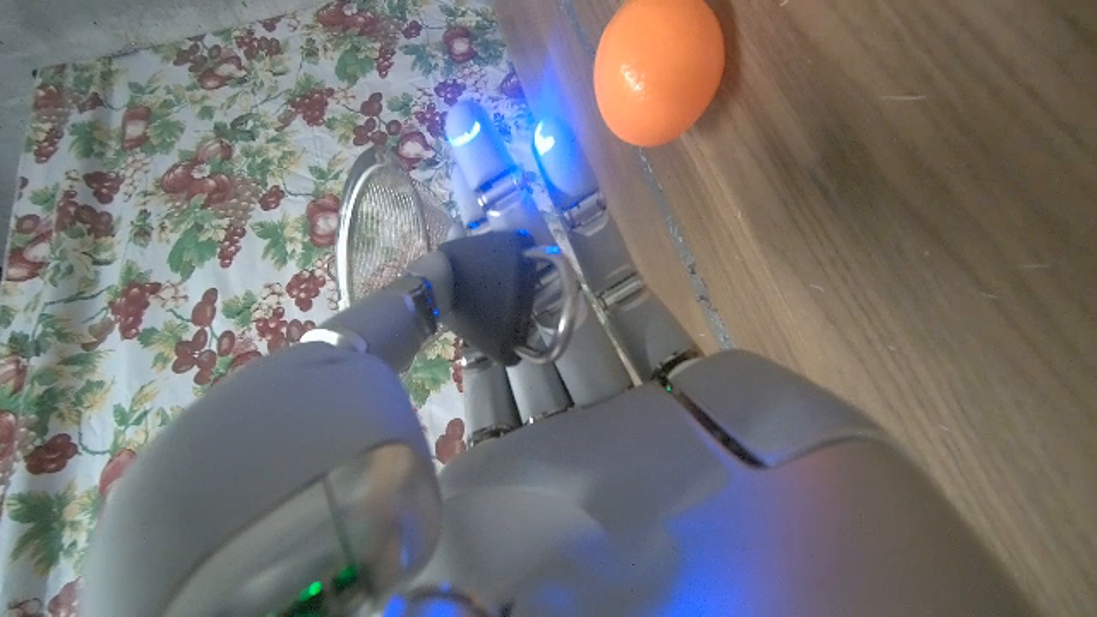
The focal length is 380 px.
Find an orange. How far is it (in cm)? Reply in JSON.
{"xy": [660, 48], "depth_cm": 20.1}
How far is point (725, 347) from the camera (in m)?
0.301
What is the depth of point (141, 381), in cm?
53.6
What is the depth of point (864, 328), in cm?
18.5
